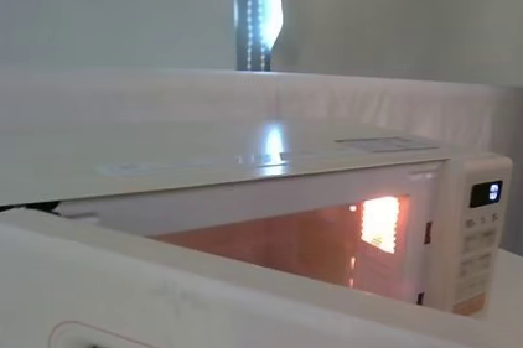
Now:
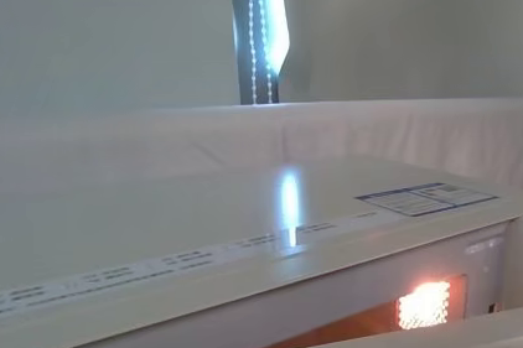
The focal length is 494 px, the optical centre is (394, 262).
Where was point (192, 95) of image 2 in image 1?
[196, 61]
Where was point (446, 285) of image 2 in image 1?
[397, 203]
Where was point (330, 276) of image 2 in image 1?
[316, 175]
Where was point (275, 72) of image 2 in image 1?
[269, 47]
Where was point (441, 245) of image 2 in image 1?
[391, 169]
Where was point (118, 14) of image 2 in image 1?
out of view
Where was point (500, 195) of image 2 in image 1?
[440, 146]
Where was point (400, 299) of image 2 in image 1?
[362, 203]
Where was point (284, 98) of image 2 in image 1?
[275, 68]
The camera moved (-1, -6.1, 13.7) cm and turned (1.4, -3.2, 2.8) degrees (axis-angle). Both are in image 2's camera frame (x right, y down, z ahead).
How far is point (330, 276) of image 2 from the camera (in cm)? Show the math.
In image 1: (316, 175)
Lens distortion: small
With the camera's turn undone = (316, 175) rotated by (-1.4, 3.2, -2.8) degrees = (340, 191)
Disparity in y = 191 - 276 = -85 px
Pixels from centre = 191 - 262 = -71 px
Depth = (focal length × move down - pixels from centre × move ahead) / disparity = (494 × (-6.1) - (-71) × 13.7) / (-85) = (-3013.4 - (-972.7)) / (-85) = -2040.7 / (-85) = 24.0 cm
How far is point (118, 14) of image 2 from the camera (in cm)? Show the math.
In image 1: out of view, so can't triangulate
Estimated depth ≈ 61.3 cm
